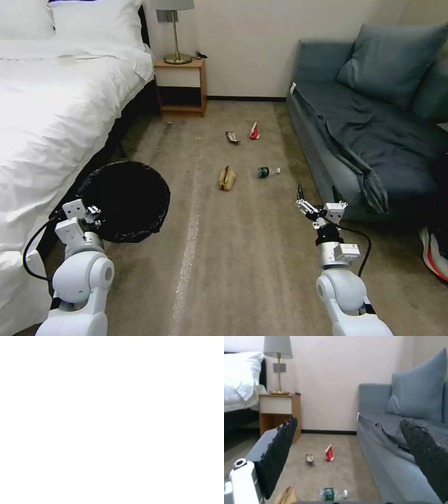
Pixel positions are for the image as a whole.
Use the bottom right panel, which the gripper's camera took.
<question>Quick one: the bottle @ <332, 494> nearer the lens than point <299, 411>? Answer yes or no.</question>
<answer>yes</answer>
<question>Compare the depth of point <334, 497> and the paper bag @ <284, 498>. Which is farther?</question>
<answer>point <334, 497></answer>
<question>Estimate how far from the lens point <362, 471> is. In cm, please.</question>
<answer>~102.4 centimeters</answer>
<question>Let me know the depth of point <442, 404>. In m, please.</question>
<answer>~1.064 meters</answer>
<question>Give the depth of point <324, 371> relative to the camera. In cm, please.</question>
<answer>~176.5 centimeters</answer>
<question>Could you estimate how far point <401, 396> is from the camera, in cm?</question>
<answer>~134.7 centimeters</answer>
